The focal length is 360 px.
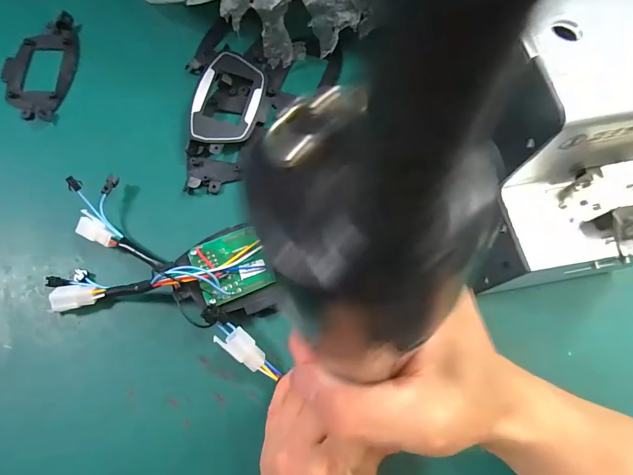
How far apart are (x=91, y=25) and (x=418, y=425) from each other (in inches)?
18.35

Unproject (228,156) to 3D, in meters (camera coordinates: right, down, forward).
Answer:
(-0.082, -0.074, 0.330)

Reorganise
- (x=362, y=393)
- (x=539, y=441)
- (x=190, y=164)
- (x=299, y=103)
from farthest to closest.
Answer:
(x=299, y=103), (x=190, y=164), (x=539, y=441), (x=362, y=393)

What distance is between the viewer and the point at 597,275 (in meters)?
0.312

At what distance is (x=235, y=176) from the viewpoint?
0.328 metres

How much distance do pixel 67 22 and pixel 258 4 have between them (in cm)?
21.0

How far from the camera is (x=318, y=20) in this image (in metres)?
0.321

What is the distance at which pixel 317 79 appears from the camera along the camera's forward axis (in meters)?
0.362

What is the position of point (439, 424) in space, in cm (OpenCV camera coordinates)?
(3.9, 6.0, 11.8)

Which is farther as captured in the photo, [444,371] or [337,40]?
[337,40]

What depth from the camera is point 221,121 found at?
331 mm

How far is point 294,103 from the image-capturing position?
0.355m

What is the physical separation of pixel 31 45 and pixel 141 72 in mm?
121

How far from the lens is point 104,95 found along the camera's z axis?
0.348 m

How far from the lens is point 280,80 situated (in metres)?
0.367

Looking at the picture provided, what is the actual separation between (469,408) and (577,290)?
9.48 inches

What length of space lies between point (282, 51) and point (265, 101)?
0.053 m

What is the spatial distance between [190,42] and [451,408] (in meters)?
0.403

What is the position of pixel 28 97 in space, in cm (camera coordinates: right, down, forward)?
(-27.9, -13.5, 33.4)

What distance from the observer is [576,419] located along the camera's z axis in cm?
16.7

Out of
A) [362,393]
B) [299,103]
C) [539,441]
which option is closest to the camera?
[362,393]

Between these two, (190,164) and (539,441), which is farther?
(190,164)

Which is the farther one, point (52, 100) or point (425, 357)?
point (52, 100)
